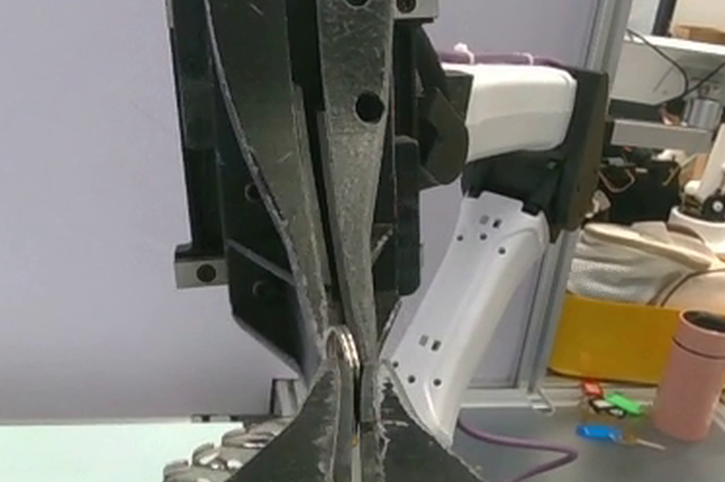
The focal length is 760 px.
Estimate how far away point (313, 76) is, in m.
0.208
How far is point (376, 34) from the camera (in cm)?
20.6
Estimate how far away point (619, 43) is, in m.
0.775
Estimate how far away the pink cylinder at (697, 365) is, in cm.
84.8
